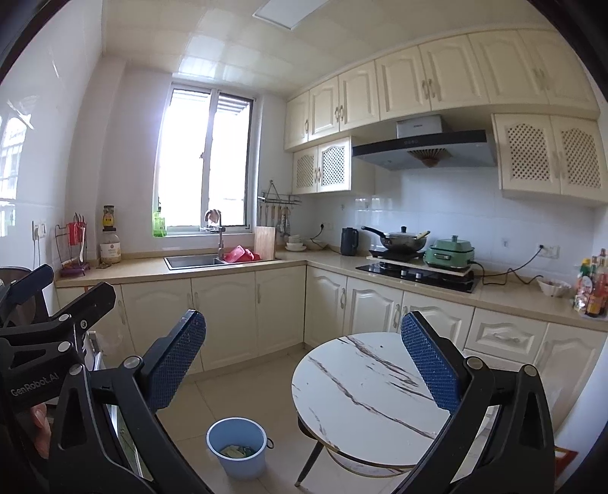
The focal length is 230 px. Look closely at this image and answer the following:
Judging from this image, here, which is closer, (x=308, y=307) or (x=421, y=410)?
(x=421, y=410)

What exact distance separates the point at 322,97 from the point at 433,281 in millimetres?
1726

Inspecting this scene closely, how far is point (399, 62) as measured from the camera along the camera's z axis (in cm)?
114.9

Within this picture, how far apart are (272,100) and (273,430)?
2.791 meters

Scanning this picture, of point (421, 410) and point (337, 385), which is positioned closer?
point (421, 410)

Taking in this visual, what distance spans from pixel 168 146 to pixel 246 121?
33.24 inches

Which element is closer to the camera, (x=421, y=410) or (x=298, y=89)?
(x=421, y=410)

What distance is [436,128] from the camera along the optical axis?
1087 mm

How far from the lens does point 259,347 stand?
5.373ft

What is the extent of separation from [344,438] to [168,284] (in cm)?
119.0

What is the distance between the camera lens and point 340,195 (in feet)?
7.182

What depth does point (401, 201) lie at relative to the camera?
1756 mm

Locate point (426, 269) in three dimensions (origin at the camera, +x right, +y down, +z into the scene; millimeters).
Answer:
(738, 151, 1254)

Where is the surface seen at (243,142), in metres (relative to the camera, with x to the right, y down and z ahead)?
(-0.583, -1.026, 2.155)

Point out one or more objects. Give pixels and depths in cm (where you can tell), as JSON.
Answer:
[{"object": "light blue bucket", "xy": [238, 461]}, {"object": "green cooker", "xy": [450, 250], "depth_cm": 105.0}, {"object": "L-shaped counter", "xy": [182, 272], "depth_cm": 122.8}, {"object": "round marble-top table", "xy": [364, 384], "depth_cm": 51.5}, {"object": "wok", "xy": [400, 239], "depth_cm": 136.1}, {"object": "kettle", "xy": [349, 241], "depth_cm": 200.7}]

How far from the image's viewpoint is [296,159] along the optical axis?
229.4 cm

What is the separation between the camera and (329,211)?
7.812ft

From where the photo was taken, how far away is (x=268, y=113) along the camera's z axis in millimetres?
2118
